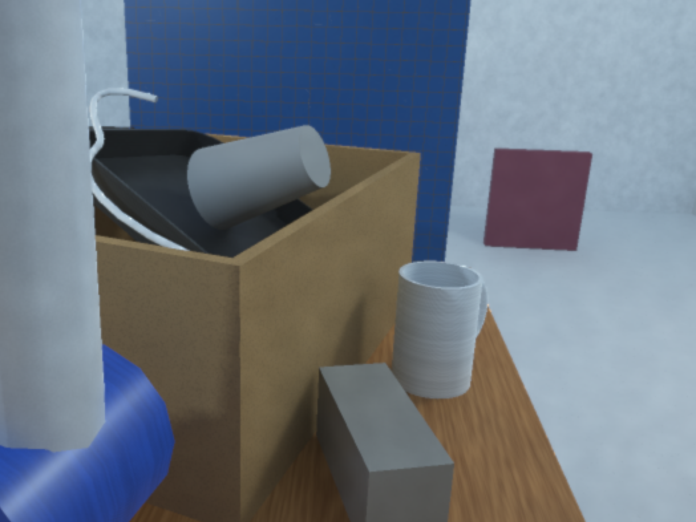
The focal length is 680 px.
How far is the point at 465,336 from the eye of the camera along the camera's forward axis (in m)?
0.561

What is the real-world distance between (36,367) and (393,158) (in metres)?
0.526

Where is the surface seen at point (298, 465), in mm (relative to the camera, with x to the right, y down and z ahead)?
(-35, 142, 471)

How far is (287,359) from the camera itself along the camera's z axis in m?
0.433

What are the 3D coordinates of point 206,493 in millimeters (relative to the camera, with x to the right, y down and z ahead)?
(-85, 140, 402)

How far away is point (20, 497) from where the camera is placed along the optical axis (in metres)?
0.221

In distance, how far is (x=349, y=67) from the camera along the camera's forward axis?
113.5cm

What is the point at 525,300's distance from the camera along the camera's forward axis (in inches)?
111.07

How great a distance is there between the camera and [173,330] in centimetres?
37.5

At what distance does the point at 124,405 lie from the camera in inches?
11.08

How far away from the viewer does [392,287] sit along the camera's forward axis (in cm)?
68.0

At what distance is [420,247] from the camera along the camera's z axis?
1232 mm

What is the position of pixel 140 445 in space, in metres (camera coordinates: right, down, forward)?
(-0.088, 0.078, 0.282)

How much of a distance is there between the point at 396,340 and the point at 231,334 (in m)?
0.244

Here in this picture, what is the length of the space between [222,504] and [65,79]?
277 mm
